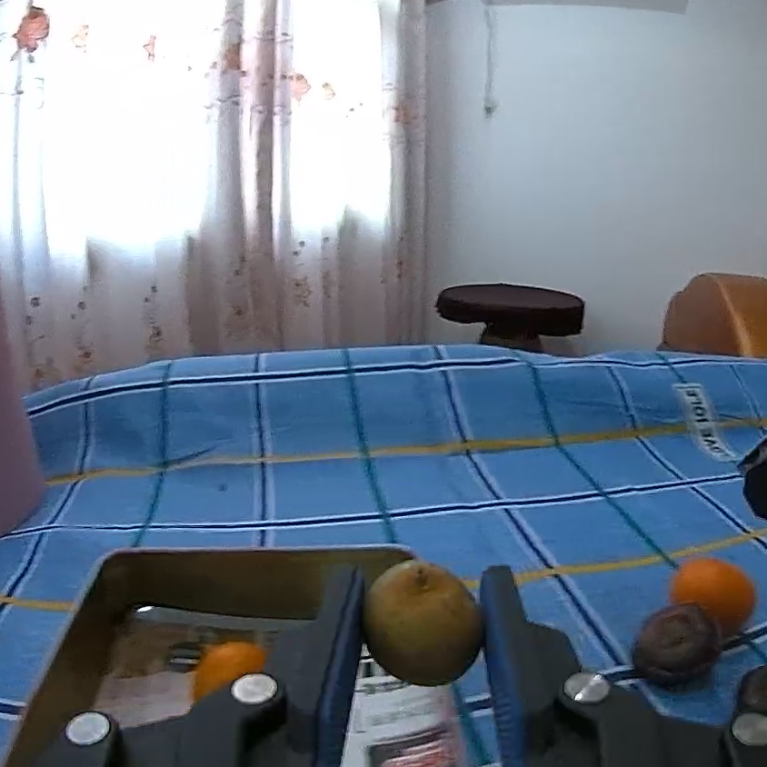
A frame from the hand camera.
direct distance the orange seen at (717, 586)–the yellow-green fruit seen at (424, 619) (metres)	0.196
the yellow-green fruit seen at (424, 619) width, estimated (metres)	0.026
